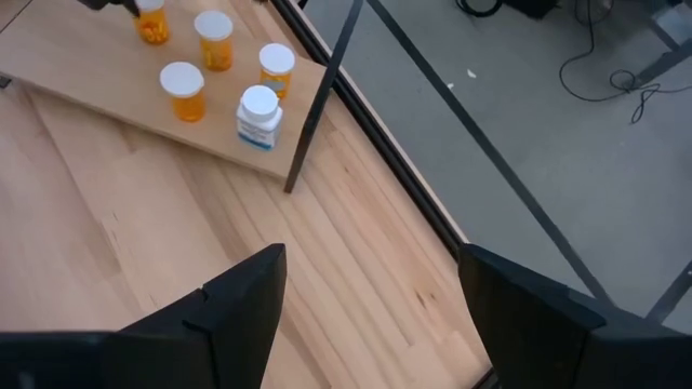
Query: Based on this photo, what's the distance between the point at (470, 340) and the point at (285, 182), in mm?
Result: 347
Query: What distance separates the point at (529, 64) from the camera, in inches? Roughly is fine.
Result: 80
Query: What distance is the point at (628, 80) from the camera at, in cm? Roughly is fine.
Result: 221
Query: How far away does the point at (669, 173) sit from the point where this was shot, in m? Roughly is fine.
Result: 2.02
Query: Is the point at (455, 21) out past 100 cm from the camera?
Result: Yep.
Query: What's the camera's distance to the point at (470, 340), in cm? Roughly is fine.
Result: 50
